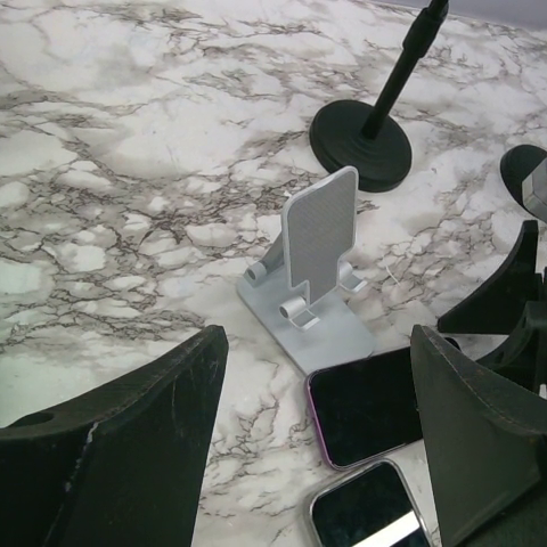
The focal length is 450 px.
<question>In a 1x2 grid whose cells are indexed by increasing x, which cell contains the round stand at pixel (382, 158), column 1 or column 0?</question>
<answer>column 1</answer>
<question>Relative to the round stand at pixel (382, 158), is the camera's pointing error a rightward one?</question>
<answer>no</answer>
